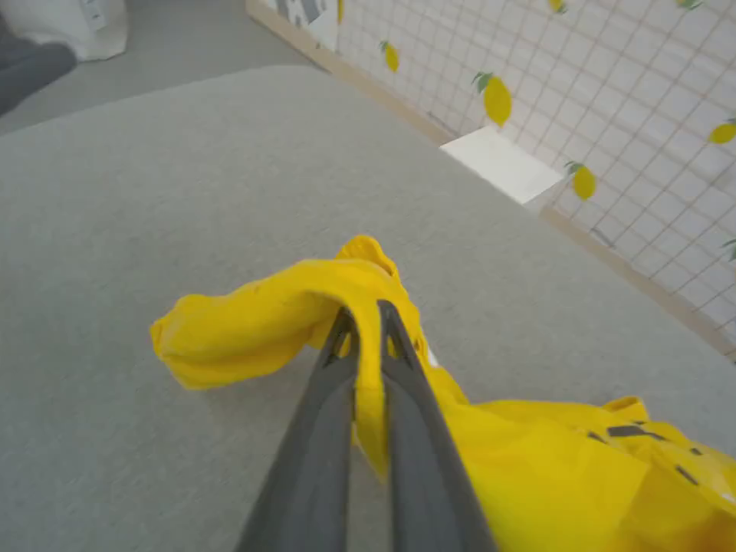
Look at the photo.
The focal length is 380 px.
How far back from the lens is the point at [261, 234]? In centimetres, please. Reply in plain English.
It's about 29.6 cm away.

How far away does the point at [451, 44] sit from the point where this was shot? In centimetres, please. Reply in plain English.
Around 88.0 cm.

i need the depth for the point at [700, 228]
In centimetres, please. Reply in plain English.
Around 67.9 cm.

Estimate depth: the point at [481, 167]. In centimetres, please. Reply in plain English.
Its depth is about 80.5 cm.

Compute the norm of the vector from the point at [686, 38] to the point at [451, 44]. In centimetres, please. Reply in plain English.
Straight line: 45.9 cm.

